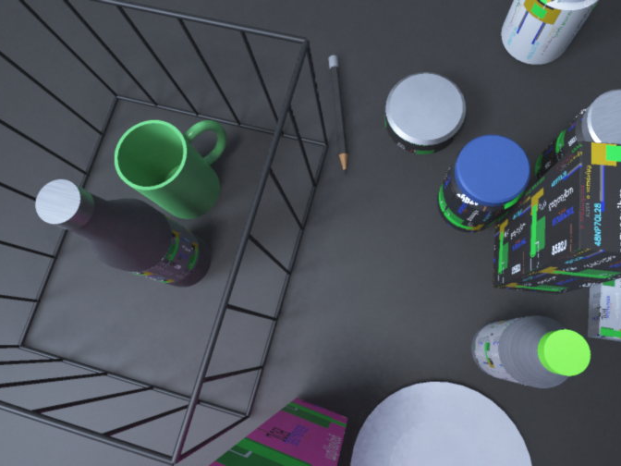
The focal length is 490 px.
In this image, the depth of the mug at (161, 159) is roughly 21 in.
The bottle at (529, 351) lies at roughly 14 in from the camera.
The distance from the camera to the jar at (483, 183) is 17 in.
